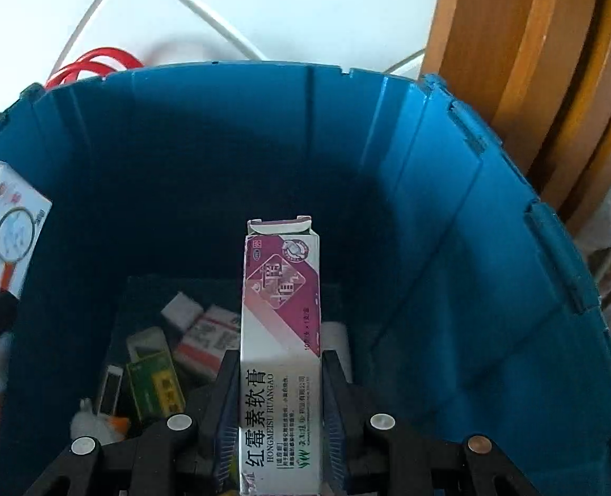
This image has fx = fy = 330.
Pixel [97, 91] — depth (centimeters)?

approximately 24.0 cm

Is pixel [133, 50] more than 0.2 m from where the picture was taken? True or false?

true

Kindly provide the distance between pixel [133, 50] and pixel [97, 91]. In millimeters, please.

approximately 226 mm

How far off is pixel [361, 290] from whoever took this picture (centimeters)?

approximately 36.6 cm

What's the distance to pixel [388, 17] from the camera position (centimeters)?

approximately 38.9 cm

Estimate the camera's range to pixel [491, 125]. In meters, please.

approximately 0.413 m

